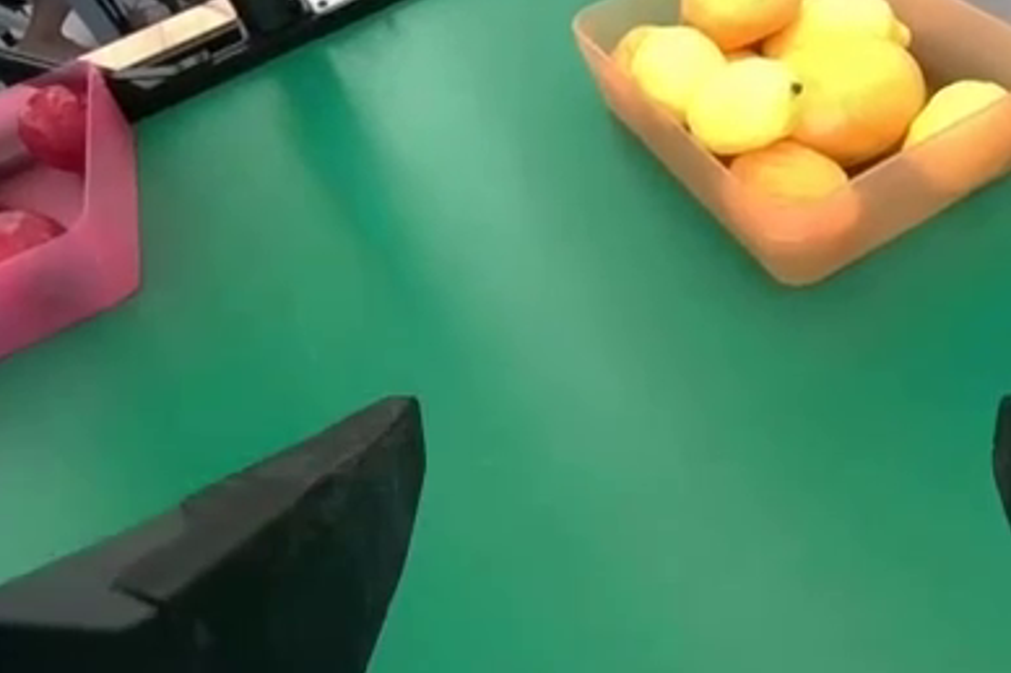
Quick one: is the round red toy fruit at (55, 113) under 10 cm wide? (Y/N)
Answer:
Y
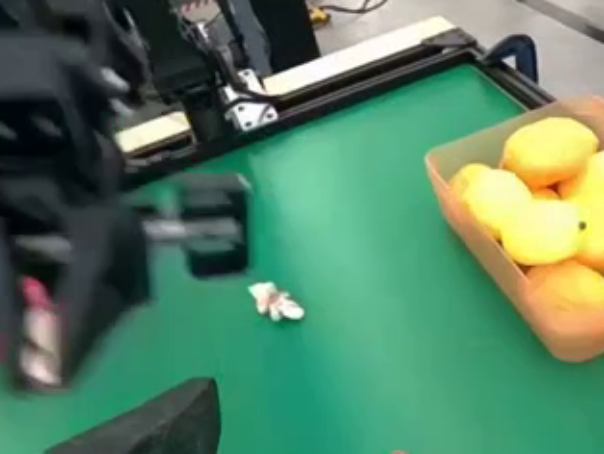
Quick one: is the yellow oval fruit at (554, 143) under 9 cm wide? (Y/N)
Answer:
Y
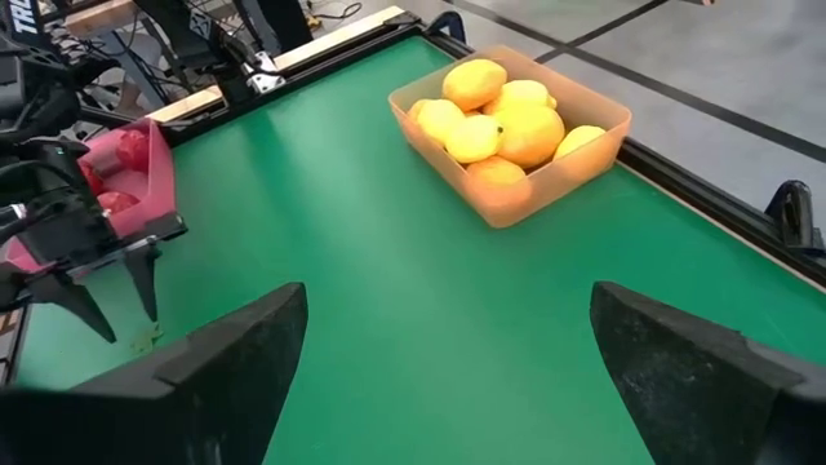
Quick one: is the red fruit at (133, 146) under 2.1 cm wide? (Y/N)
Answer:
N
